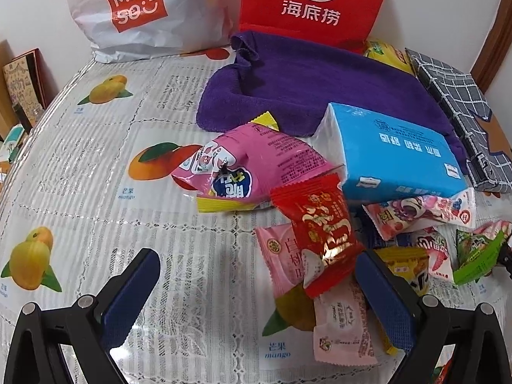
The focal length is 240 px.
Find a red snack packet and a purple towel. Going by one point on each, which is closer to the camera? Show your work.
Red snack packet: pixel (314, 205), depth ≈ 14.0 cm
Purple towel: pixel (291, 78), depth ≈ 31.2 cm
Compare the depths: 14.0 < 31.2
Answer: red snack packet
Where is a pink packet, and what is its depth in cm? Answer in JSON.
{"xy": [342, 340], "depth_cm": 11.8}
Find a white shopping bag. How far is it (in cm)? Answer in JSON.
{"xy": [137, 21], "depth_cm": 25.4}
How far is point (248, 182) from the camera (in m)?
0.154
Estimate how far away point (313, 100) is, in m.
0.287
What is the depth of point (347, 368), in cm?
12.1
